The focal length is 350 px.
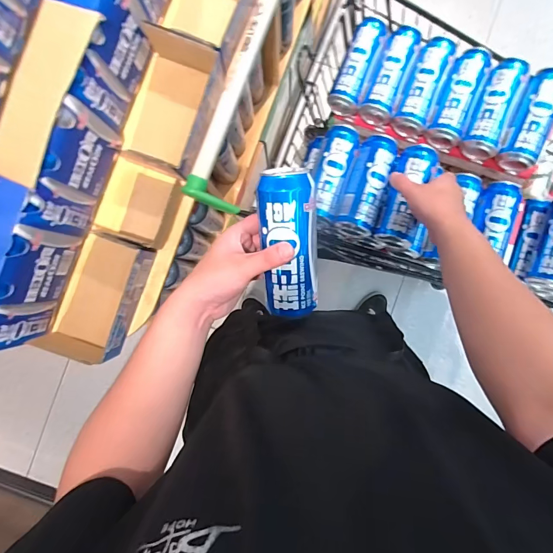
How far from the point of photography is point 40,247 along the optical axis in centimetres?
54.4

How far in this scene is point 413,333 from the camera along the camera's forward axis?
1.418 meters

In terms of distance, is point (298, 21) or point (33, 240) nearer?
point (33, 240)

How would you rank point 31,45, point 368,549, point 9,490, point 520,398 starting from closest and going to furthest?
point 368,549 < point 520,398 < point 31,45 < point 9,490

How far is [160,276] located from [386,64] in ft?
1.903

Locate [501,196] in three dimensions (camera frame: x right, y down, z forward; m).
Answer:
(0.386, -0.137, 0.597)

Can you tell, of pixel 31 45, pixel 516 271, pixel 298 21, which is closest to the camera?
pixel 31 45

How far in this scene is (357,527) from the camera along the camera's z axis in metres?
0.207

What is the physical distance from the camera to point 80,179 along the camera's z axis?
0.576 m

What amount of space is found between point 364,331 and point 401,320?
1058 millimetres

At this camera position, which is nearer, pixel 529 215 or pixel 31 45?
pixel 31 45

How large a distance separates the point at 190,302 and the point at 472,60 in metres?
0.657

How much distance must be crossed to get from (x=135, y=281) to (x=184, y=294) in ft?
0.871

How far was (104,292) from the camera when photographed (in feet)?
2.195

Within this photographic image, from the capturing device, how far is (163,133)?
67.0 cm

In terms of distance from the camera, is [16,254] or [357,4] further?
[357,4]

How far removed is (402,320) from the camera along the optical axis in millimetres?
1425

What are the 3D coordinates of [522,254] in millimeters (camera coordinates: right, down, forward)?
(455, -41, 643)

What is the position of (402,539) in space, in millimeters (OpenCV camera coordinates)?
(72, 150, 198)

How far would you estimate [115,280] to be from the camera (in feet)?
2.194

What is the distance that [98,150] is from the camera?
1.948ft

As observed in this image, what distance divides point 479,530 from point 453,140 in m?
0.627

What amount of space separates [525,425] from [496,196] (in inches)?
16.83
